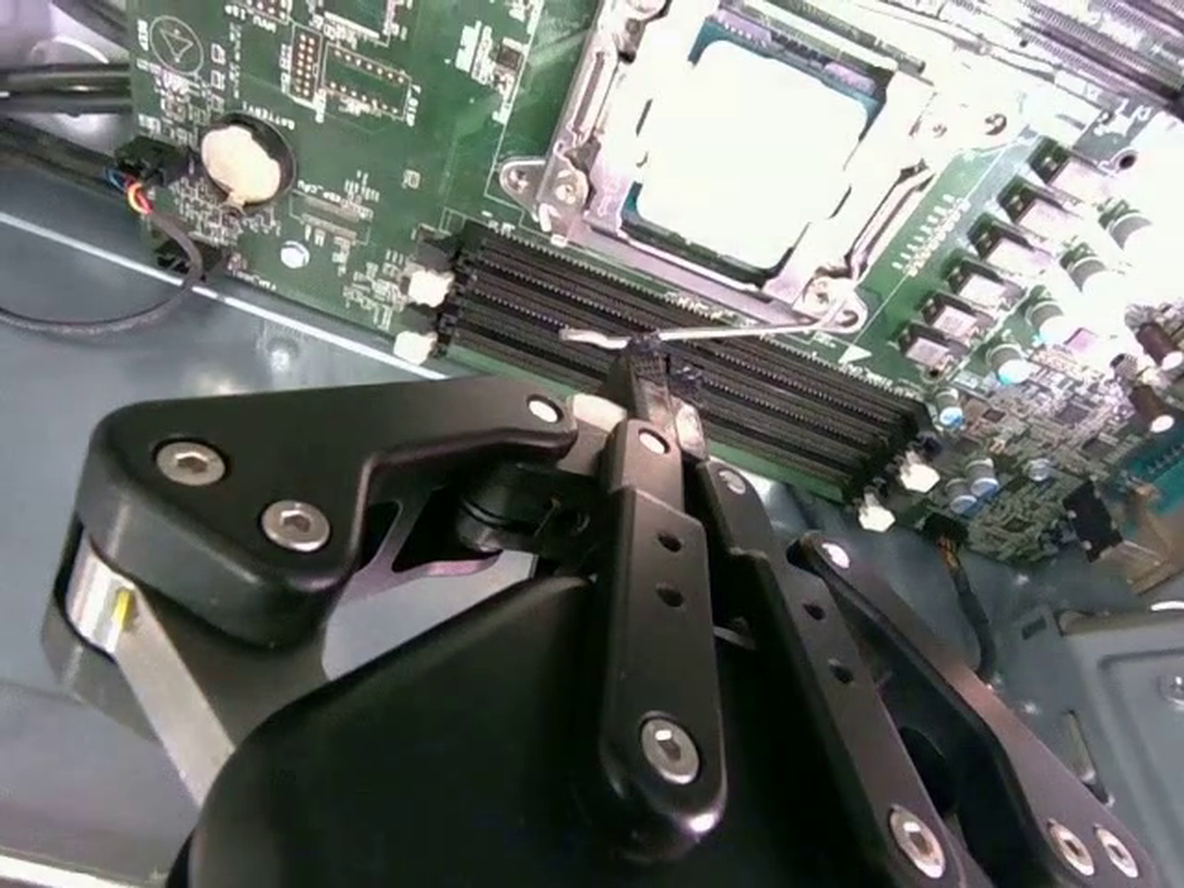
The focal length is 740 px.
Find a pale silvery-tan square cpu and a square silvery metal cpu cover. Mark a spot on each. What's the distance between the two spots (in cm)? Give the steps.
Pale silvery-tan square cpu: at (748, 132), depth: about 16.1 cm
Square silvery metal cpu cover: at (587, 110), depth: about 16.3 cm
Difference across the image: about 3.6 cm
Depth difference = 16.3 - 16.1 = 0.2 cm
Total distance = sqrt(difference across the image^2 + depth difference^2) = sqrt(3.6^2 + 0.2^2) = 3.6 cm
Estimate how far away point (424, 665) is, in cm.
6.9
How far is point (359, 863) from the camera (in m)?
0.05
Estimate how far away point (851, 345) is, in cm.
20.3
